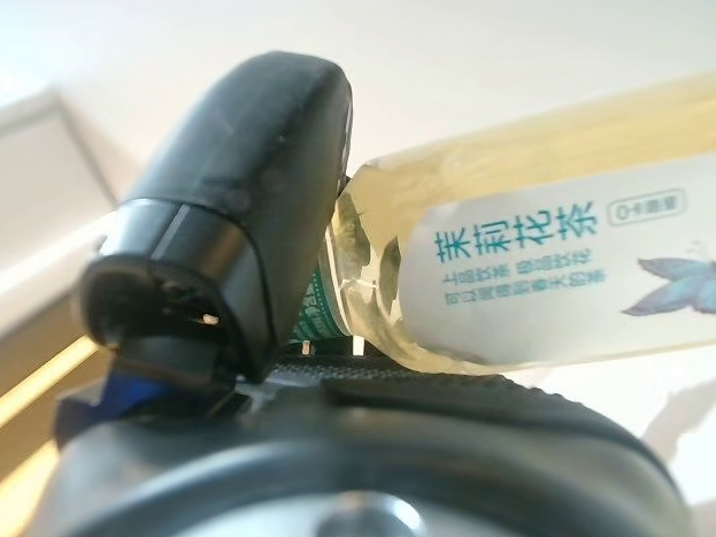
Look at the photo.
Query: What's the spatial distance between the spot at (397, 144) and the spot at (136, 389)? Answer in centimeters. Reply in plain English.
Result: The spot at (397, 144) and the spot at (136, 389) sit about 26.7 cm from each other.
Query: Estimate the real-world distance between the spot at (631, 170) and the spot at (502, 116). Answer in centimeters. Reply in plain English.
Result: A string stretched from the spot at (631, 170) to the spot at (502, 116) would measure 18.2 cm.
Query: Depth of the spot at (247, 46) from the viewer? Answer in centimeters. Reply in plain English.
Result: The spot at (247, 46) lies at roughly 29.1 cm from the camera.
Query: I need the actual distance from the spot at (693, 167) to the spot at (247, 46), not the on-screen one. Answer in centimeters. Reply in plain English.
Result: The segment joining the spot at (693, 167) and the spot at (247, 46) has a length of 32.0 cm.
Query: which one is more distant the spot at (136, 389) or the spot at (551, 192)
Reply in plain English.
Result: Between the spot at (136, 389) and the spot at (551, 192), the greater distance from the camera belongs to the spot at (551, 192).
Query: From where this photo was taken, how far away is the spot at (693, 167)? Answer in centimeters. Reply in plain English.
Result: The spot at (693, 167) has a depth from the camera of 7.5 cm.
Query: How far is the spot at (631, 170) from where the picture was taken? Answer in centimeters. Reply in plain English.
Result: The picture puts the spot at (631, 170) at a depth of 7.6 cm.
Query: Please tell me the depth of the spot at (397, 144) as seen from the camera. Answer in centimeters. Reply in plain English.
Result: The camera is separated from the spot at (397, 144) by 28.1 cm.
